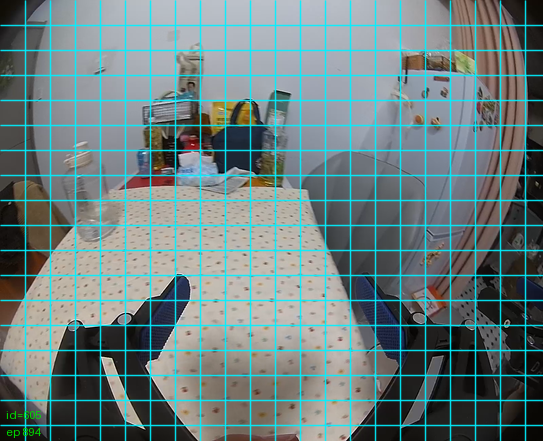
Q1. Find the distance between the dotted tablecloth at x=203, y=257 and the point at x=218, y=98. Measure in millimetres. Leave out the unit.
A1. 860

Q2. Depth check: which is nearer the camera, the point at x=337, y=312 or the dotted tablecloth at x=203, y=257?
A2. point at x=337, y=312

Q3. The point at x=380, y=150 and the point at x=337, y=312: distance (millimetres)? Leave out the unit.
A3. 1127

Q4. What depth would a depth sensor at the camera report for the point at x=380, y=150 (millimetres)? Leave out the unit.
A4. 1104

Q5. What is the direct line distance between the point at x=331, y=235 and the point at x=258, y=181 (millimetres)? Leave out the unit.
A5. 341

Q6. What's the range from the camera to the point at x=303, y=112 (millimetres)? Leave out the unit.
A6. 1003

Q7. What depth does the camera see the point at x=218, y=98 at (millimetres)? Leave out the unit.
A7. 907

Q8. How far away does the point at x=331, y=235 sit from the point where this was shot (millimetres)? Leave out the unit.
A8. 775

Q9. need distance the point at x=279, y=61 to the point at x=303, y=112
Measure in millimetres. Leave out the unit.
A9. 313

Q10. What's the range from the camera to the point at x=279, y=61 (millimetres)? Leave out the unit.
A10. 843

